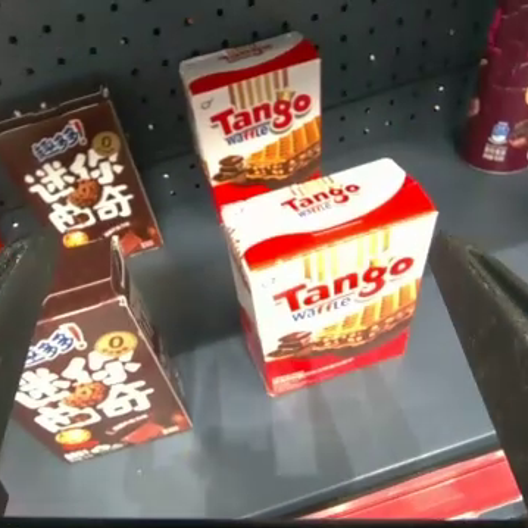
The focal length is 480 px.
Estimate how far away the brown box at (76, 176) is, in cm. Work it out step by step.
True size ≈ 8.8 cm
Edges: (25, 196), (131, 156)
Apparent size = √((131 − 25)² + (196 − 156)²) = 113 px
Distance from the camera = focal length × true size / apparent size = 480 × 8.8 / 113 = 37.4 cm
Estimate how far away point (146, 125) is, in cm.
41.6
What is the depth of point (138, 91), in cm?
39.2
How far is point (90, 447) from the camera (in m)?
0.315
